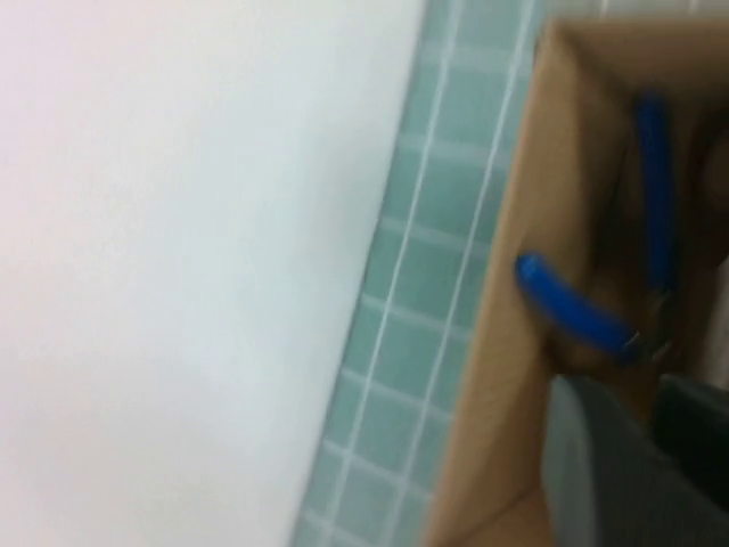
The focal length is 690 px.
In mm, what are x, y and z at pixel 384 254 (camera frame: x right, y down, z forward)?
(15, -22, 437)

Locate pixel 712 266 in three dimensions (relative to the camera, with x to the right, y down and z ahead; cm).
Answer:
(15.7, -1.0, 31.2)

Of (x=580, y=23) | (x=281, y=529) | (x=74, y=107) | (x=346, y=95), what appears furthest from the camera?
(x=281, y=529)

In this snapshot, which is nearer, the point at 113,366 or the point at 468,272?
the point at 113,366

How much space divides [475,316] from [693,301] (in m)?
0.119

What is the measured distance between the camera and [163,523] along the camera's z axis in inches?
14.90

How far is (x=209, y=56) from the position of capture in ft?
1.015

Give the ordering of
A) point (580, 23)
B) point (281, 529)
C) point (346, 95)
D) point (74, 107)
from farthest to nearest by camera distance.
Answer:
point (281, 529) > point (346, 95) > point (74, 107) > point (580, 23)

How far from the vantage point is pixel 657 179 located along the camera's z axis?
1.032ft

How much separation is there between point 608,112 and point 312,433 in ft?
0.921

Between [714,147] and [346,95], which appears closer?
[714,147]

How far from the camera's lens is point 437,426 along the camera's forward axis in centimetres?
41.6

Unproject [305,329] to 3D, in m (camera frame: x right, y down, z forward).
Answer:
(-0.034, 0.025, 0.424)

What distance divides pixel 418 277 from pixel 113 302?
186 millimetres

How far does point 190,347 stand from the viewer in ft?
1.158

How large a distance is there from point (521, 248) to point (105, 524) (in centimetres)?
24.5

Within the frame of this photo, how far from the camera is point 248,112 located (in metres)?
0.335

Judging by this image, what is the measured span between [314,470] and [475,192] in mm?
217

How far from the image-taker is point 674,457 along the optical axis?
10.3 cm

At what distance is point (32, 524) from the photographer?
31.1 centimetres

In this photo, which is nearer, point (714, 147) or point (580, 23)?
point (580, 23)

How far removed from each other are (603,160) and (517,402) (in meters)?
0.114

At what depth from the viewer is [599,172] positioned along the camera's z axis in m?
0.307
